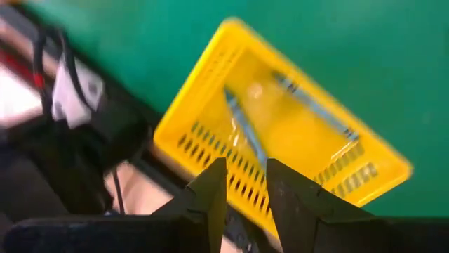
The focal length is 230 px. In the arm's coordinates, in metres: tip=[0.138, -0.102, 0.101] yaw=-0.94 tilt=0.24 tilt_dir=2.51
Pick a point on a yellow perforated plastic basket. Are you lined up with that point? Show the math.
Yellow perforated plastic basket: at (210, 152)
Where the gripper would land: (266, 100)
Error right in the image: about -0.046 m
Error up in the image: about -0.047 m
Image right, in the arm's axes = (cos(yaw), sin(yaw)) = (cos(-0.94), sin(-0.94)) = (0.590, -0.808)
Image up, in the arm's axes = (-sin(yaw), cos(yaw)) = (0.808, 0.590)
Move = error right * image right + error up * image up = -0.046 * (0.590, -0.808) + (-0.047) * (0.808, 0.590) = (-0.065, 0.009) m
Goal = tip + move = (0.138, -0.102) + (-0.065, 0.009) = (0.073, -0.093) m
Distance to move = sqrt((-0.065)^2 + 0.009^2) = 0.066 m
Lined up (within 0.02 m)? 0.066 >= 0.02, so no
